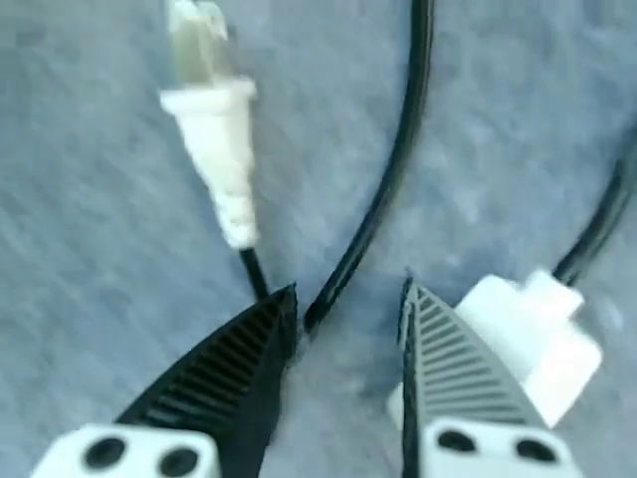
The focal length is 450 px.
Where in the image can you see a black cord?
[398, 149]

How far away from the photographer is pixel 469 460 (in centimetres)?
7.0

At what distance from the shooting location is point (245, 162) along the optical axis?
0.380 ft

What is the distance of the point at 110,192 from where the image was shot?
12.9cm

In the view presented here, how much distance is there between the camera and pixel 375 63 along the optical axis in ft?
0.36

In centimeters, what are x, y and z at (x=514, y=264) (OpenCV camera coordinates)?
(5.5, 0.6, 12.5)

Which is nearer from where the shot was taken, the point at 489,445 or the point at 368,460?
the point at 489,445

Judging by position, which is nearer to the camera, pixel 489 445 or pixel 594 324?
pixel 489 445

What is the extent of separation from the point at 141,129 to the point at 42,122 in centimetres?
2.8

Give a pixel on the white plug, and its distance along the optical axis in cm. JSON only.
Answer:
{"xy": [214, 149], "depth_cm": 11.2}

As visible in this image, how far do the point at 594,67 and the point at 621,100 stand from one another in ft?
0.04

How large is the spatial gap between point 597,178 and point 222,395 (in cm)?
10.5

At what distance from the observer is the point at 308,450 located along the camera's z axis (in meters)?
0.15

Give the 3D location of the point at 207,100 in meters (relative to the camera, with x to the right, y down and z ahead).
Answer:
(-0.026, -0.034, 0.108)

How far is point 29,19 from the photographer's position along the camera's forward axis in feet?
0.37

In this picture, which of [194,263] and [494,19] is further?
[194,263]

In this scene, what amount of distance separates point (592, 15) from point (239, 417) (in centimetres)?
11.5

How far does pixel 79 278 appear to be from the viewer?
0.456 feet

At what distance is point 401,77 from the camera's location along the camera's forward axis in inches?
4.41
